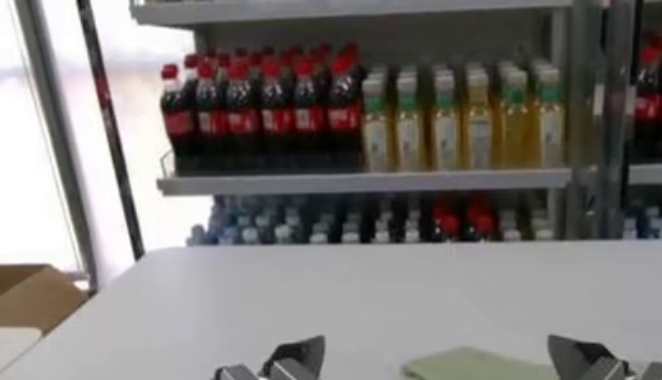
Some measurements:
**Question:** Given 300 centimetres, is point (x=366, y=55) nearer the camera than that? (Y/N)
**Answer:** Y

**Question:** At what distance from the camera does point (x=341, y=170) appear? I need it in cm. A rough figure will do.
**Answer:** about 119 centimetres

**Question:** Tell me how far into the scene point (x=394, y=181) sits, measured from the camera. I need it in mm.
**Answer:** about 1142 millimetres

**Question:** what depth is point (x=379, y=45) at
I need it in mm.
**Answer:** about 1405 millimetres

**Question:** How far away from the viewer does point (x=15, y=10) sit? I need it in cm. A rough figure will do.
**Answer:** about 186 centimetres

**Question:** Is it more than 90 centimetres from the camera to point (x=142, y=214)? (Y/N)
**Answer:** Y

